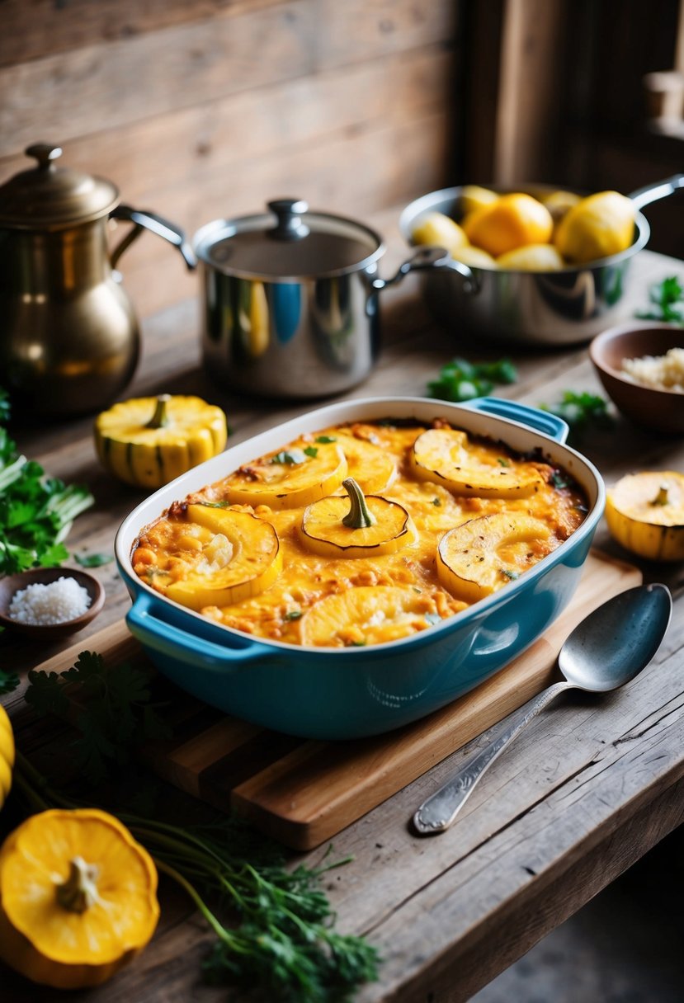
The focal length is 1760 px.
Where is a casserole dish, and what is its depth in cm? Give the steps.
Position in the image: (383, 666)
Endpoints: (167, 674), (604, 501)
Size in pixels = sqrt((604 - 167)**2 + (674 - 501)**2) = 470 px
True size ~ 27.8 cm
Depth = focal length * true size / size in pixels = 1760 * 27.8 / 470 = 104.1 cm
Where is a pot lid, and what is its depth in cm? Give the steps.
Position in the image: (287, 242)
Endpoints: (195, 242), (381, 242)
Size in pixels = 381 - 195 = 186 px
True size ~ 16.2 cm
Depth = focal length * true size / size in pixels = 1760 * 16.2 / 186 = 153.3 cm
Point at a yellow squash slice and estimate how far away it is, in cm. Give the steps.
Position in the image: (364, 617)
Endpoints: (301, 627), (423, 608)
Size in pixels = sqrt((423 - 301)**2 + (627 - 608)**2) = 123 px
True size ~ 7.4 cm
Depth = focal length * true size / size in pixels = 1760 * 7.4 / 123 = 105.9 cm
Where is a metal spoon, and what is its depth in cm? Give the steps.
Position in the image: (582, 669)
Endpoints: (415, 827), (668, 589)
Size in pixels = sqrt((668 - 415)**2 + (827 - 589)**2) = 347 px
True size ~ 22.8 cm
Depth = focal length * true size / size in pixels = 1760 * 22.8 / 347 = 115.6 cm
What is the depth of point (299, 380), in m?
1.472
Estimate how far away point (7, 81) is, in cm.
148.7
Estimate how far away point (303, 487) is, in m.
1.162
